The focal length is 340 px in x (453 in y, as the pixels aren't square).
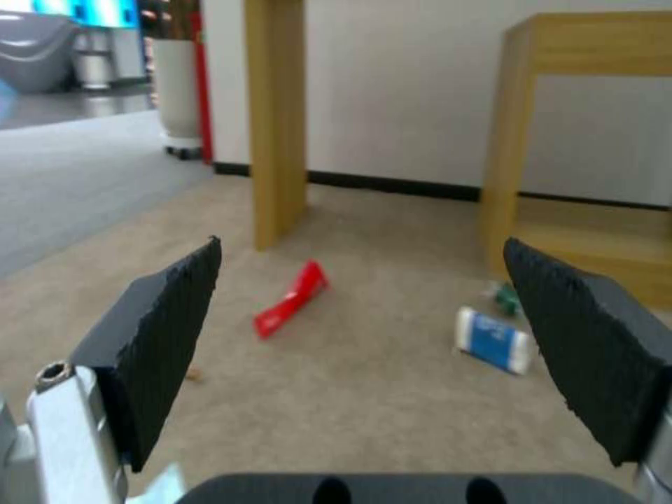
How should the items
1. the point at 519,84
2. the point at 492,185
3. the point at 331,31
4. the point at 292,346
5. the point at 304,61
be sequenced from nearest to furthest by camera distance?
the point at 292,346 → the point at 519,84 → the point at 492,185 → the point at 304,61 → the point at 331,31

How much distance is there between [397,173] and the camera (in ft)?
4.83

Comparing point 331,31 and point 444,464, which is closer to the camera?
point 444,464

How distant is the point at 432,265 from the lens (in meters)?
0.96

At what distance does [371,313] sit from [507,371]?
285mm

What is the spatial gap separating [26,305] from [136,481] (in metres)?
0.55

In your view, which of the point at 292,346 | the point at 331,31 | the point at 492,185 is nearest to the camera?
the point at 292,346

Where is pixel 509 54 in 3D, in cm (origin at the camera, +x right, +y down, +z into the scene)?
(46.9, -39.4, 91.2)

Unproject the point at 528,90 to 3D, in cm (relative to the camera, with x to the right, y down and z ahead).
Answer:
(42.2, -26.0, 74.1)

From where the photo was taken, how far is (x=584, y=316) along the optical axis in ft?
0.28

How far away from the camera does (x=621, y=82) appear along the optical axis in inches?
46.95

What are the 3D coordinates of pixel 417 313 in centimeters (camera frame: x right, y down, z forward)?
(18.3, 11.1, 76.7)

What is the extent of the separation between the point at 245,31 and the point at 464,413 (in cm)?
80.4

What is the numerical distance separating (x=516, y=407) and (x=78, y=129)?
3.41 metres

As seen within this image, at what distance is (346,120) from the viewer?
1.48m

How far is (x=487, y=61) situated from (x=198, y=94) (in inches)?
57.30

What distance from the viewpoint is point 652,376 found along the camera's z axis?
0.228 feet

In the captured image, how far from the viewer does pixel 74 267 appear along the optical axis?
2.995ft

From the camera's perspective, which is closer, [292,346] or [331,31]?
[292,346]

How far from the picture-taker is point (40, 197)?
1.38m

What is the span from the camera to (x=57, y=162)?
1847mm

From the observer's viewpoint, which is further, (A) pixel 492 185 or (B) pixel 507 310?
(A) pixel 492 185

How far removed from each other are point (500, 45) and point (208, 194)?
123.3 cm
